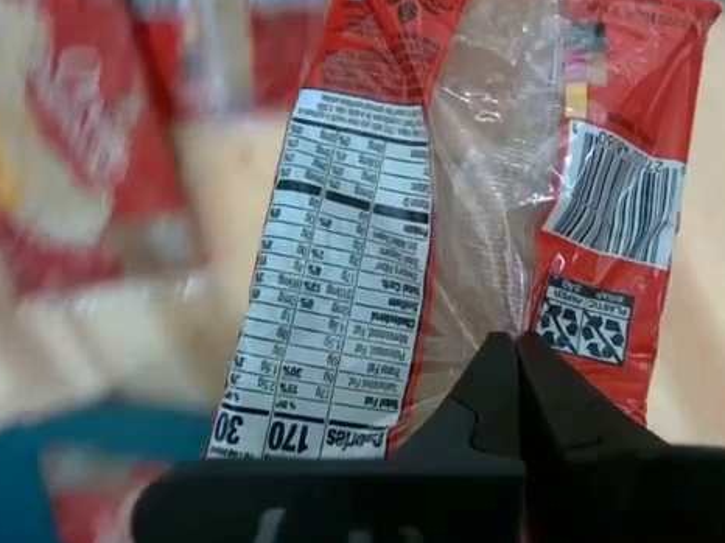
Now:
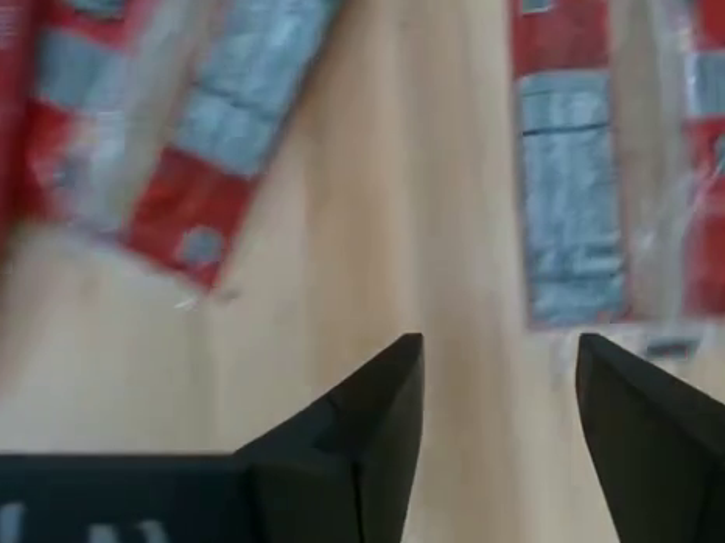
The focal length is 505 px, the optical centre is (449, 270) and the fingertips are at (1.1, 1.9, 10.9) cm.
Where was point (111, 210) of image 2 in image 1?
[235, 85]
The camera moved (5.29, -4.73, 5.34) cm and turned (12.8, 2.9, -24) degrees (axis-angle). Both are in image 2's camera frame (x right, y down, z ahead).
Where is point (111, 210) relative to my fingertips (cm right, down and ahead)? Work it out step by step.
In image 1: (235, 85)
Lens distortion: small
Without the rotation = (235, 85) rotated by (-12.8, -2.9, 24) degrees = (288, 129)
Shift in x = 288 − 111 = 177 px
Pixels from centre = 288 − 449 = -161 px
Depth = (focal length × move right − pixels from centre × move ahead) / shift = (505 × 5.29 − (-161) × 5.34) / 177 = (2671.45 − (-859.74)) / 177 = 3531.19 / 177 = 20.0 cm
Right of the camera ≈ -13.6 cm
Down from the camera ≈ -2.4 cm
Offset = (right, down, depth) − fingertips = (-13.6, -2.4, 20.0) − (1.1, 1.9, 10.9) = (-14.7, -4.3, 9.1) cm
Between the fingers? no
